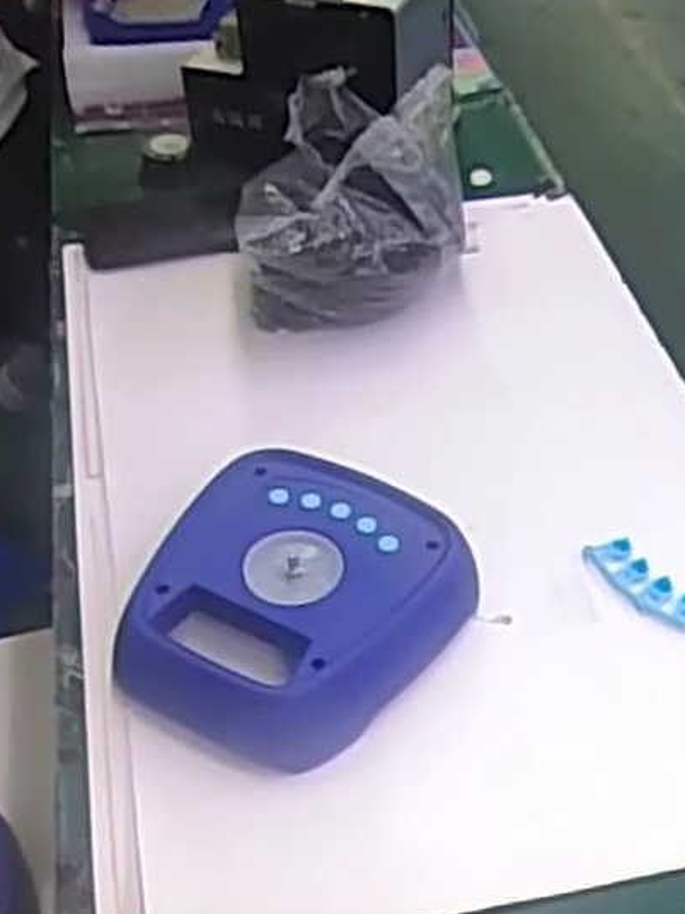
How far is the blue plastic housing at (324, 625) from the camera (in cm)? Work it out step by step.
Edge pixels: (368, 474), (215, 747)
True span ≈ 16.6 cm
Span in pixels = sqrt((368 - 215)^2 + (747 - 474)^2) = 313 px
Focal length ≈ 1220 px
Distance from the camera = focal length * true span / span in pixels = 1220 * 16.6 / 313 = 64.7 cm
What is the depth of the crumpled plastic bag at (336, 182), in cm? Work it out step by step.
Edge pixels: (338, 70), (338, 327)
True span ≈ 17.8 cm
Span in pixels = 327 - 70 = 257 px
Distance from the camera = focal length * true span / span in pixels = 1220 * 17.8 / 257 = 84.5 cm
